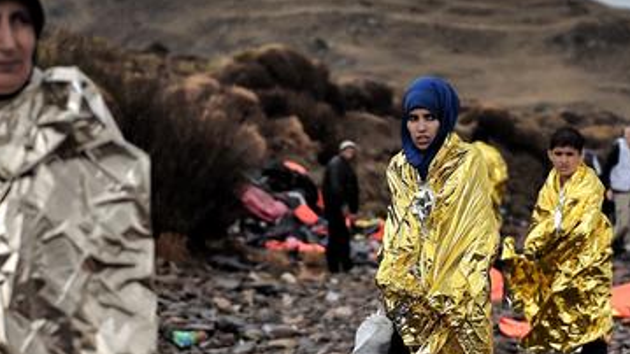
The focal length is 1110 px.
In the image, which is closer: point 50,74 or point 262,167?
point 50,74

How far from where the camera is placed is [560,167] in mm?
6537

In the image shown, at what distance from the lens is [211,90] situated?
2384 cm

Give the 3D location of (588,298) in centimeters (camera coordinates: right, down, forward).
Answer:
(163, 73, 647)

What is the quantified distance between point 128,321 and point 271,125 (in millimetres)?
21411

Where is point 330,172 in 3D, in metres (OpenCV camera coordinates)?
(0.20, -0.05, 13.76)

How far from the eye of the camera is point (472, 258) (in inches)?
176

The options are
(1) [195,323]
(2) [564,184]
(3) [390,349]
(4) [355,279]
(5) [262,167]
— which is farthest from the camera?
(5) [262,167]

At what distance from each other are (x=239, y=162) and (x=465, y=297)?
37.1ft

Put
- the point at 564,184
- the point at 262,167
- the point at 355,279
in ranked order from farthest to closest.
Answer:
the point at 262,167, the point at 355,279, the point at 564,184

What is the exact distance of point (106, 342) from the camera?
2264 mm

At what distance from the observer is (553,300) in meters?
6.54

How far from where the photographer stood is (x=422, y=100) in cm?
452

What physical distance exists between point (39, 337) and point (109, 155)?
1.34 feet

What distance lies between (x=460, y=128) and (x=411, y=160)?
24790mm

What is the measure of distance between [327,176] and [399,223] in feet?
30.3

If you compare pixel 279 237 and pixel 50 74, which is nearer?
pixel 50 74

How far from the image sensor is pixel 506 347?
32.3 ft

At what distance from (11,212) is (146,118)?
1289 cm

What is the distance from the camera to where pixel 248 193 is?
16.3 metres

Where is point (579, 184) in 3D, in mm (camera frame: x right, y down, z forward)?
(1580, 43, 6512)

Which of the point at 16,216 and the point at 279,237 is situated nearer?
the point at 16,216

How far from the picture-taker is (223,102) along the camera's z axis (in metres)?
22.8
